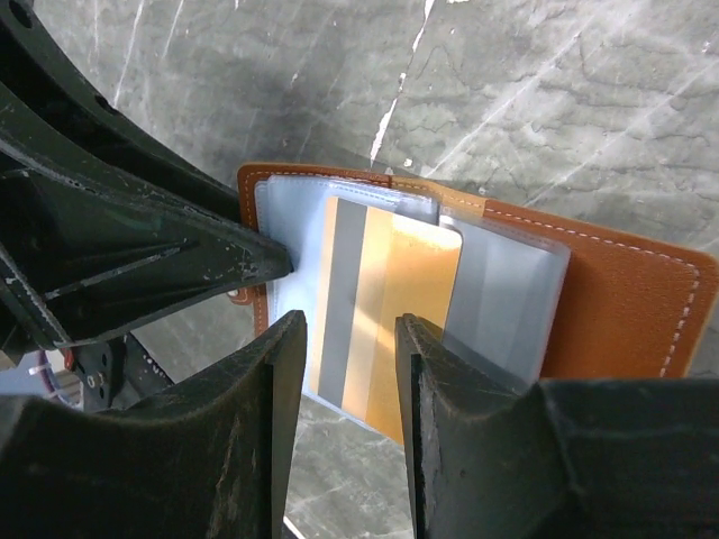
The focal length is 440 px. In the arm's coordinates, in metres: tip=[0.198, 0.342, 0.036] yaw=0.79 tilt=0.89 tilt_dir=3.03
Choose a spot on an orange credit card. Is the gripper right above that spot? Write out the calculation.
Orange credit card: pixel (390, 264)
Spot straight below the gripper: (378, 307)
Error right in the image ≈ 0.005 m
Error up in the image ≈ 0.016 m
Image right, in the arm's axes = (cos(yaw), sin(yaw)) = (cos(0.79), sin(0.79)) = (0.704, 0.710)
Image up, in the arm's axes = (-sin(yaw), cos(yaw)) = (-0.710, 0.704)
Move = error right × image right + error up × image up = 0.005 × (0.704, 0.710) + 0.016 × (-0.710, 0.704) = (-0.008, 0.015) m
Target = tip + move = (0.198, 0.342) + (-0.008, 0.015) = (0.190, 0.357) m
Distance to move = √((-0.008)² + 0.015²) = 0.017 m
Lined up (within 0.02 m)? 0.017 < 0.02, so yes
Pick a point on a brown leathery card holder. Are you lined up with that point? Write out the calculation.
Brown leathery card holder: pixel (637, 297)
Spot straight below the gripper: (378, 307)
Error right in the image ≈ 0.078 m
Error up in the image ≈ 0.015 m
Image right, in the arm's axes = (cos(yaw), sin(yaw)) = (cos(0.79), sin(0.79)) = (0.704, 0.710)
Image up, in the arm's axes = (-sin(yaw), cos(yaw)) = (-0.710, 0.704)
Move = error right × image right + error up × image up = 0.078 × (0.704, 0.710) + 0.015 × (-0.710, 0.704) = (0.044, 0.066) m
Target = tip + move = (0.198, 0.342) + (0.044, 0.066) = (0.242, 0.408) m
Distance to move = √(0.044² + 0.066²) = 0.079 m
Lined up (within 0.02 m)? 0.079 ≥ 0.02, so no
